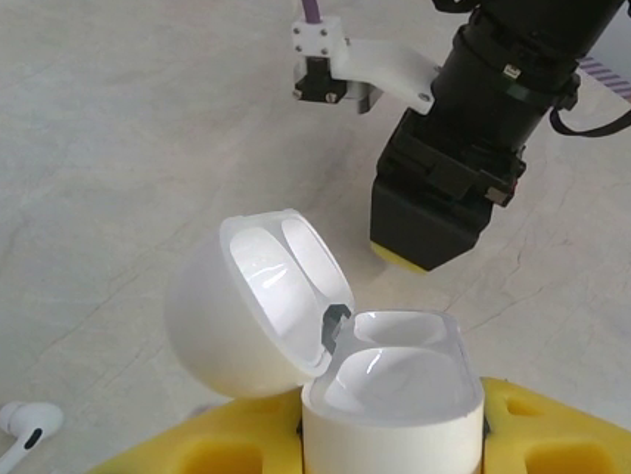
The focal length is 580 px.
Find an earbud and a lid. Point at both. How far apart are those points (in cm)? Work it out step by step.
Earbud: at (31, 423), depth ≈ 22.4 cm
Lid: at (260, 300), depth ≈ 6.0 cm
Difference across the image ≈ 14.9 cm
Depth difference = 22.4 - 6.0 = 16.4 cm
Distance = √(difference across the image² + depth difference²) = √(14.9² + 16.4²) = 22.2 cm
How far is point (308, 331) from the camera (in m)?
0.07
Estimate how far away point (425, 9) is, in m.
0.60
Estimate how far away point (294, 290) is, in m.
0.07
